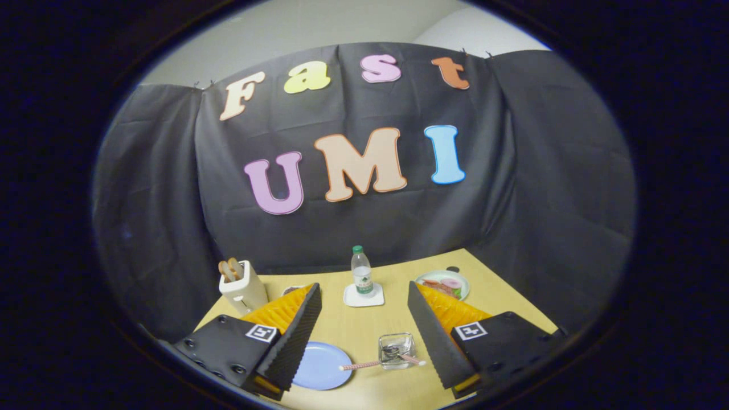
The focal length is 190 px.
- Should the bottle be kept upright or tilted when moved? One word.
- Upright
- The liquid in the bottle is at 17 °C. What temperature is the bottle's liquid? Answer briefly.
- 17 °C
- How far off is pixel x=504, y=249 from whoever took this picture?
- approximately 779mm
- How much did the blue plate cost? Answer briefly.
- Can't tell from the photo
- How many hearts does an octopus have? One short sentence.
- An octopus has three hearts.
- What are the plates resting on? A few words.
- A light wooden table
- For the log: distance between pixel x=392, y=231 and the white coaster at x=363, y=296?
- approximately 368mm
